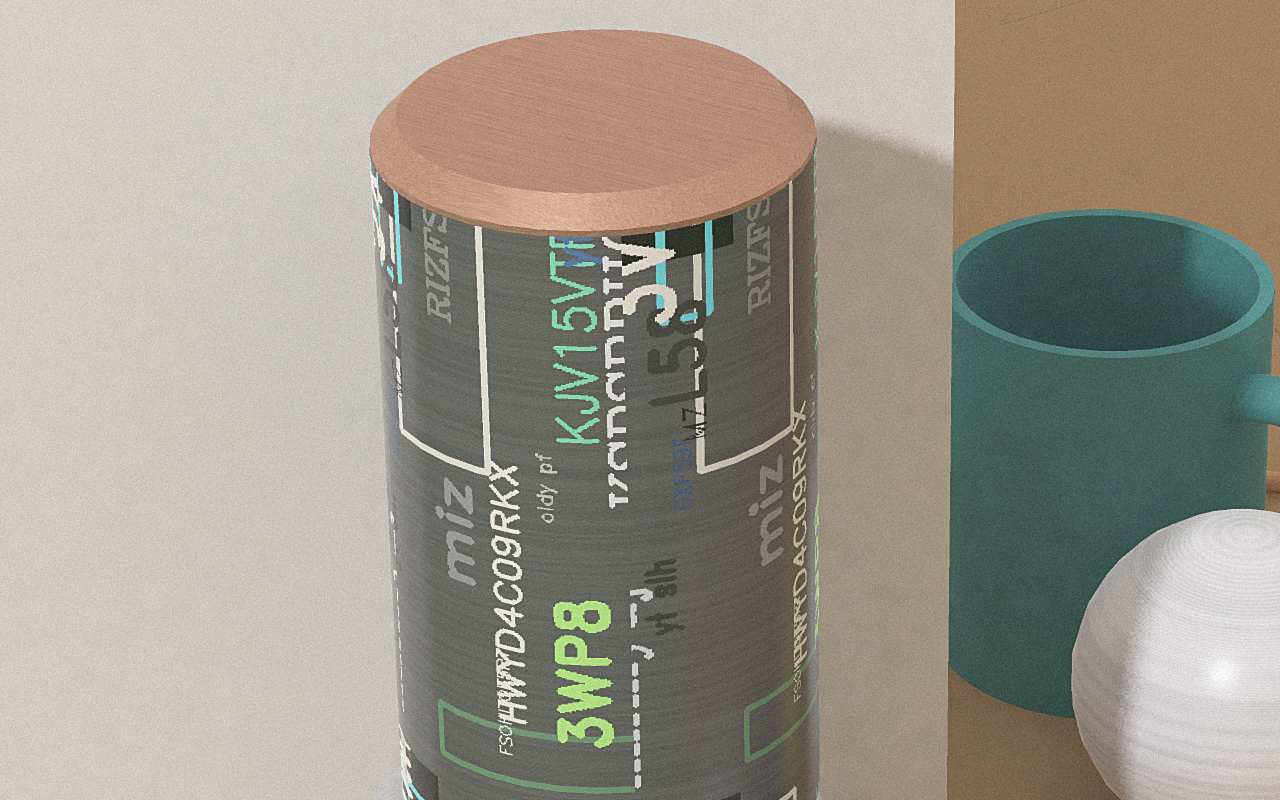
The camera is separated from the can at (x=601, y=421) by 70.1 centimeters.
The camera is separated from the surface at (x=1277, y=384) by 96.9 centimeters.
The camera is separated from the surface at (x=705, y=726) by 73.0 centimeters.
